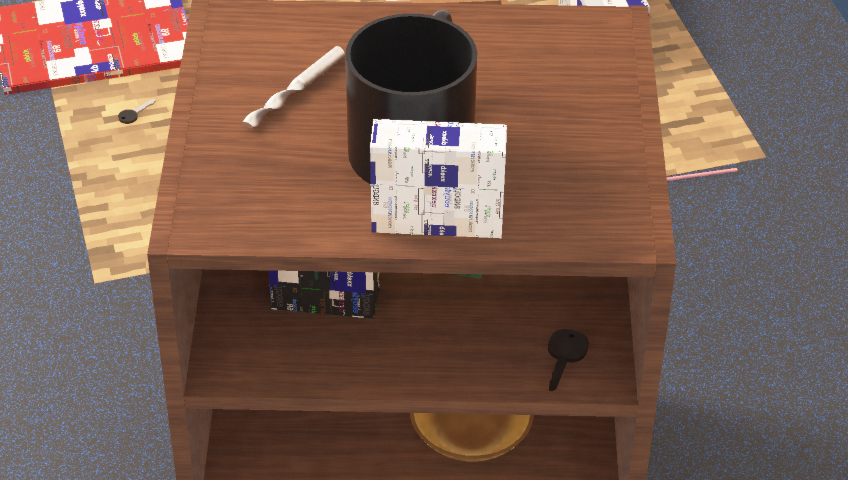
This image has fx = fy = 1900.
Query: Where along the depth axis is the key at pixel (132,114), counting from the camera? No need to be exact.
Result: 1.9 m.
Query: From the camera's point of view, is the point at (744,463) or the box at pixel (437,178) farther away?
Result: The point at (744,463).
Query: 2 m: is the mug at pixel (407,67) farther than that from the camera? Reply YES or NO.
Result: NO.
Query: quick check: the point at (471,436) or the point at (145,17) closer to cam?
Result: The point at (471,436).
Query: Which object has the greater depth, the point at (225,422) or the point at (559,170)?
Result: The point at (225,422).
